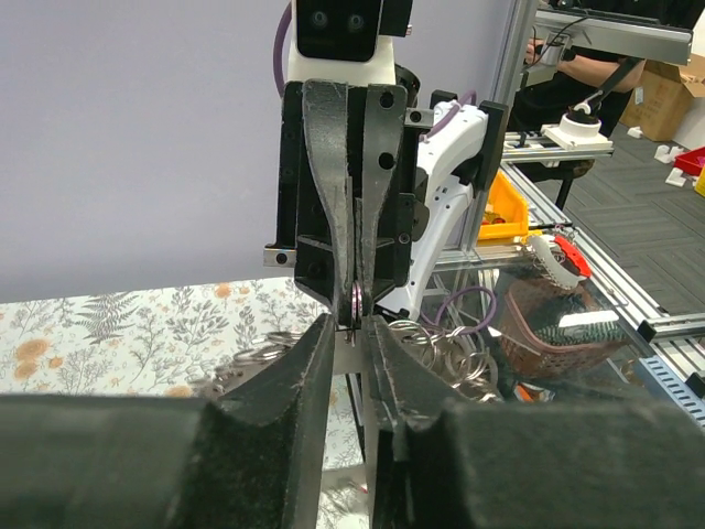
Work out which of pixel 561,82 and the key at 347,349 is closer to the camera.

The key at 347,349.

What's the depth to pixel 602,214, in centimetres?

About 266.2 centimetres.

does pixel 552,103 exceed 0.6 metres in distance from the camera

Yes.

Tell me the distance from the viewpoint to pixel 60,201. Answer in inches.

About 27.6 inches.

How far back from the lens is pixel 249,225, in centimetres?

About 80.1 centimetres.

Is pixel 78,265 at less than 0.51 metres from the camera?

No.

